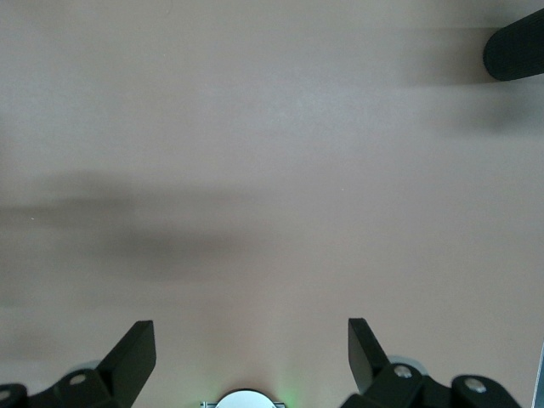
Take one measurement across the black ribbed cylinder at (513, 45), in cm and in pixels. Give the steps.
Real span ≈ 9.1 cm
Endpoints: (513, 23), (513, 79)
Apparent span = 79 - 23 = 56 px
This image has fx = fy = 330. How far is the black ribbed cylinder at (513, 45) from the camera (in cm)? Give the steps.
Distance from the camera = focal length * real span / apparent span = 330 * 9.1 / 56 = 53.6 cm
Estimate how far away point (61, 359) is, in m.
0.718
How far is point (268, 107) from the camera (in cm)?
62.3
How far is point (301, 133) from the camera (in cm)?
63.4
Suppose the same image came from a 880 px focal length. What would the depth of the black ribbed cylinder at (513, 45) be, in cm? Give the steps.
Distance from the camera = focal length * real span / apparent span = 880 * 9.1 / 56 = 143.0 cm
